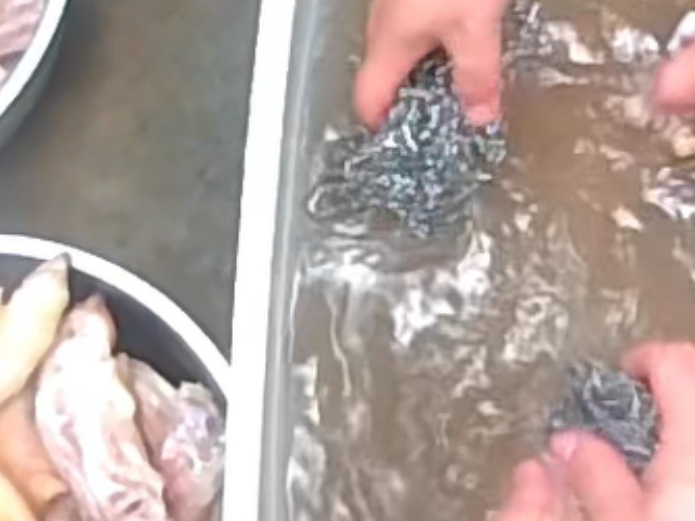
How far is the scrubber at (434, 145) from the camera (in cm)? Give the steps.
Edges: (454, 84), (351, 202)
Real span ~ 8.6 cm
Apparent span = sqrt((454 - 351)**2 + (202 - 84)**2) = 157 px
Focal length ~ 1220 px
Distance from the camera = focal length * real span / apparent span = 1220 * 8.6 / 157 = 66.8 cm
